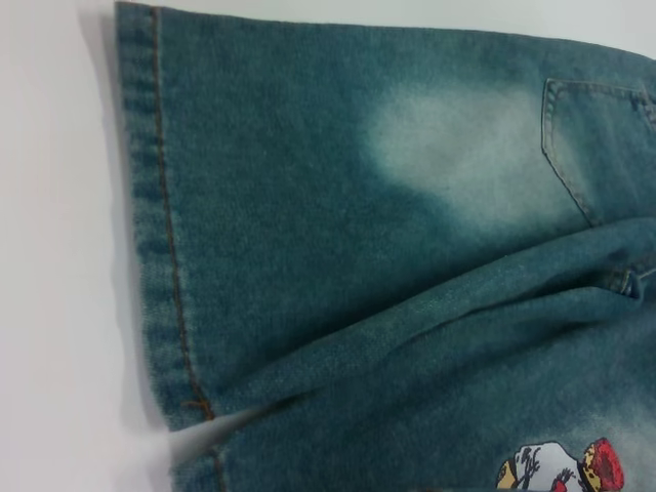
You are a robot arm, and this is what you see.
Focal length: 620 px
**Question:** What's the range from the camera to the surface at (261, 117)?
(1) 1228 millimetres
(2) 592 millimetres
(3) 285 millimetres
(4) 2548 millimetres
**Answer:** 3

**Question:** Estimate the distance between the camera and the surface at (206, 104).
(1) 72 millimetres
(2) 141 millimetres
(3) 275 millimetres
**Answer:** 3

**Question:** Who's closer to the camera, the surface at (136, 68) or the surface at (609, 418)?
(1) the surface at (136, 68)
(2) the surface at (609, 418)
**Answer:** 1

**Question:** Which is at less depth: the surface at (328, 43) or the surface at (32, 217)?
(1) the surface at (32, 217)
(2) the surface at (328, 43)
**Answer:** 1

**Question:** How far would I have to move to get from the surface at (136, 68) to the surface at (328, 43) in a straight line?
(1) 215 millimetres
(2) 443 millimetres
(3) 104 millimetres
(4) 913 millimetres
**Answer:** 3

**Question:** please estimate depth for the surface at (544, 240)
(1) 82 millimetres
(2) 132 millimetres
(3) 212 millimetres
(4) 339 millimetres
**Answer:** 4

